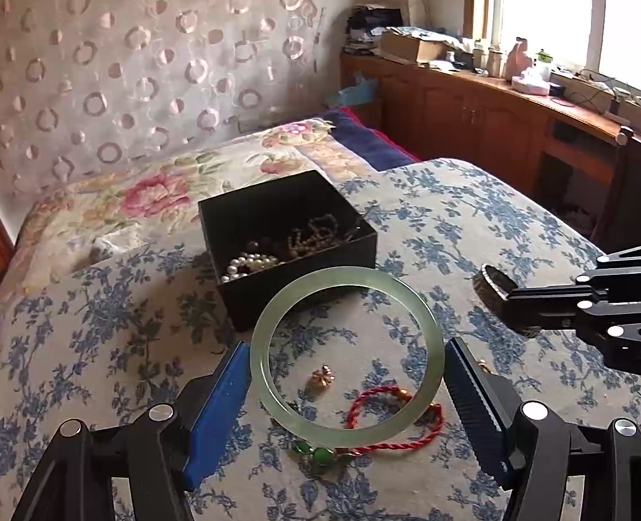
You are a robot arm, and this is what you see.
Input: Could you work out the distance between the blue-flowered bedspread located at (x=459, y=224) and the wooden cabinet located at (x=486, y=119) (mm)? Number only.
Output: 1217
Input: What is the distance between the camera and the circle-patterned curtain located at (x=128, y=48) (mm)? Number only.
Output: 1386
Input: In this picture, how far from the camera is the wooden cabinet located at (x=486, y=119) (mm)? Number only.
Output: 1265
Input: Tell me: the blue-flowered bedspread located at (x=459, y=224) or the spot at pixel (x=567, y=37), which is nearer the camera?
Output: blue-flowered bedspread located at (x=459, y=224)
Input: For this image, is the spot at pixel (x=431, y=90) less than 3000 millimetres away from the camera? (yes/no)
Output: Yes.
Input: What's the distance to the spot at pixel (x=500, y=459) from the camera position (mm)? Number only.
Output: 61
